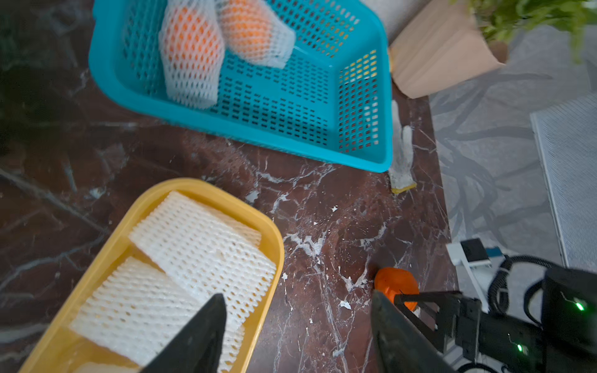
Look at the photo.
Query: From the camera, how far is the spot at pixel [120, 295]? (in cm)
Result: roughly 18.3 cm
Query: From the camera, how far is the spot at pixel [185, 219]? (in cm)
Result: roughly 21.4 cm
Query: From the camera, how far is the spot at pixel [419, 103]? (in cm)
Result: roughly 59.9 cm
